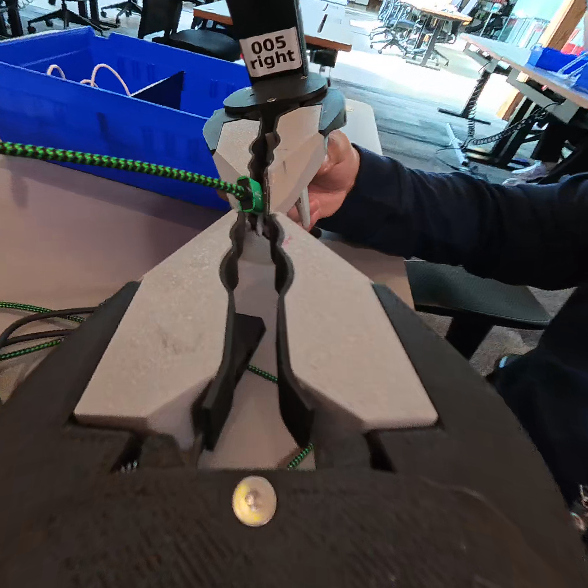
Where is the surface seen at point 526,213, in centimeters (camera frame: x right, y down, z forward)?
(24.4, -9.1, 40.8)

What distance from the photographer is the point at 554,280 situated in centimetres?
43.9

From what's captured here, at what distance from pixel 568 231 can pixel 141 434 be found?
46.7cm

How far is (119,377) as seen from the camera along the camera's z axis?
70 millimetres

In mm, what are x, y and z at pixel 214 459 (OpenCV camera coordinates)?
(-48, 91, 217)

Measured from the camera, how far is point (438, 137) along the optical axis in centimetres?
326.4

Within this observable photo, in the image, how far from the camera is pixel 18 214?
0.303 meters

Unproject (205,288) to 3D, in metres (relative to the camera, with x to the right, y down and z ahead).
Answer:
(-0.023, -0.002, 0.091)

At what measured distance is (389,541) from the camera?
0.052 m

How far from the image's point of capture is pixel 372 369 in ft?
0.254

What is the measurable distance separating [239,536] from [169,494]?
1.1cm

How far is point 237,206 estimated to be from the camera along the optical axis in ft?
0.505

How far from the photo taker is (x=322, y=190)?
0.934ft

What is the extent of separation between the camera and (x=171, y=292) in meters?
0.089
